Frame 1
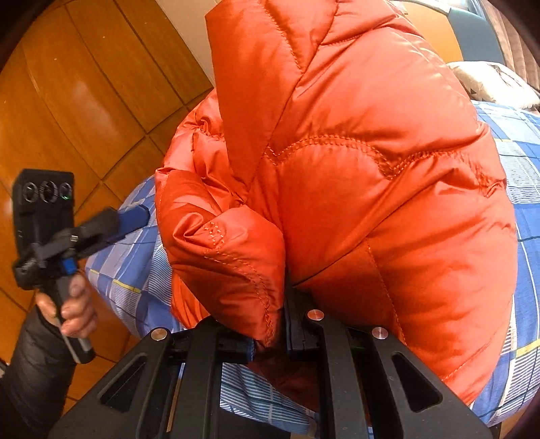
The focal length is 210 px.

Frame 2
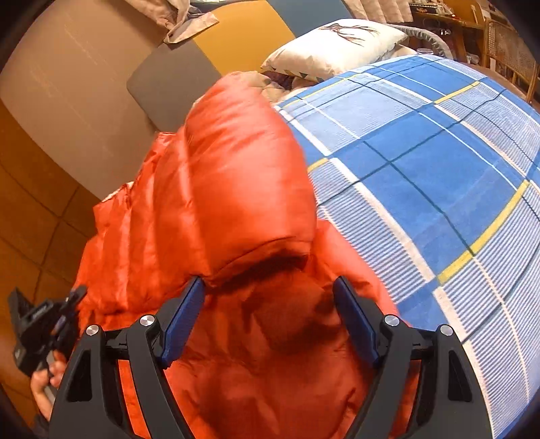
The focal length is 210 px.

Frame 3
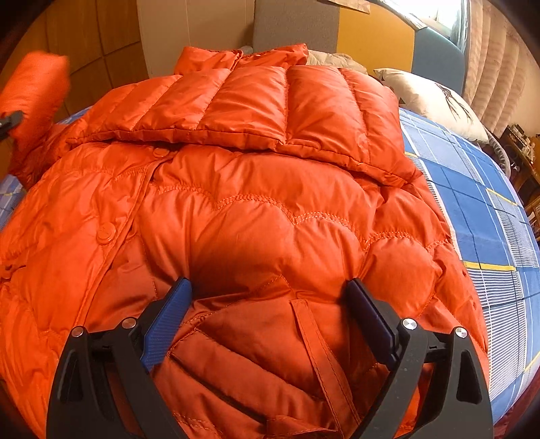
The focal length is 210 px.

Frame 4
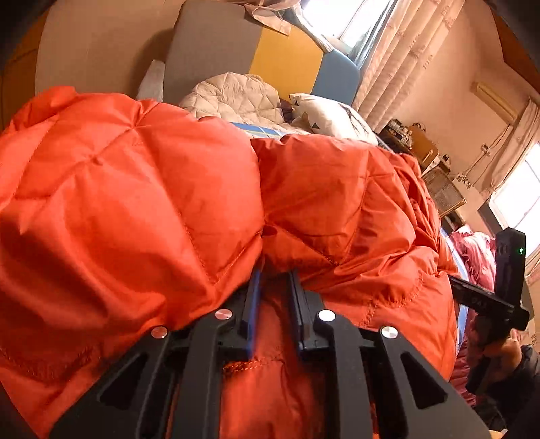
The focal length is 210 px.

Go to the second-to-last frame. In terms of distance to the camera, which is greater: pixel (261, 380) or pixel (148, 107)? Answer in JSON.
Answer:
{"value": "pixel (148, 107)"}
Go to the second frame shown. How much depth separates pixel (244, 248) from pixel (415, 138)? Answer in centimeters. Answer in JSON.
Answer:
{"value_cm": 5.5}
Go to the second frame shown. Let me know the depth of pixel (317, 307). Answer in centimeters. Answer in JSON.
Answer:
{"value_cm": 11.0}
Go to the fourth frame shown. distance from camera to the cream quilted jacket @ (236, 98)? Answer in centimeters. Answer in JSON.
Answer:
{"value_cm": 67.1}
